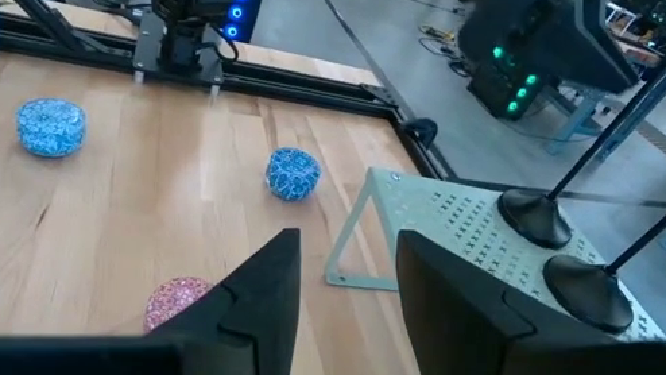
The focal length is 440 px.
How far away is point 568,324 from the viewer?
0.065 metres

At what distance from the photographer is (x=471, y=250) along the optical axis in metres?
0.345

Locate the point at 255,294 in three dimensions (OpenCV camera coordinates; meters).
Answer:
(-0.013, 0.017, 0.071)

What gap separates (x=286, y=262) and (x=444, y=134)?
2.915m

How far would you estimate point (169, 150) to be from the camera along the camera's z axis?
0.511 meters

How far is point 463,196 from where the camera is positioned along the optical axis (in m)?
0.401

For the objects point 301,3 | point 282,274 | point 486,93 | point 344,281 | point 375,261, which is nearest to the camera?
point 282,274

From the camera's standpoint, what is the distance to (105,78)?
1.873 feet

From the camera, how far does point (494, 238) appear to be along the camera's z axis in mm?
369

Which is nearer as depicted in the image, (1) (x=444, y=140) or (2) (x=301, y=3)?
(1) (x=444, y=140)

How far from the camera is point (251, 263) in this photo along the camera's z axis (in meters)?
0.084

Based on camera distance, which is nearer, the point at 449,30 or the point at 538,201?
the point at 538,201

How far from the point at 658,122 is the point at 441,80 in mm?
2139

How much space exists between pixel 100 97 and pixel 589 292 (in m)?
0.561

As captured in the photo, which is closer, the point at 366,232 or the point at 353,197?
the point at 366,232

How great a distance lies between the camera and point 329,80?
0.773 m

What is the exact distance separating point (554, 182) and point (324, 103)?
8.521 feet

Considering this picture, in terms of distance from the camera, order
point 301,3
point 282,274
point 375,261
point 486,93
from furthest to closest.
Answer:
point 301,3 → point 486,93 → point 375,261 → point 282,274

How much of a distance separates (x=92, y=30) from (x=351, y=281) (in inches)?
21.65

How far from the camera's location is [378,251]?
51.1 cm

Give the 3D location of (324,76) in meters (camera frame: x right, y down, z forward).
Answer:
(-0.017, -0.207, 0.807)

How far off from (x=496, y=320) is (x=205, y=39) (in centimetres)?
64.4

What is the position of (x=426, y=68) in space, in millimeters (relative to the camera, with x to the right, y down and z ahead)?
(797, -1024, 3755)
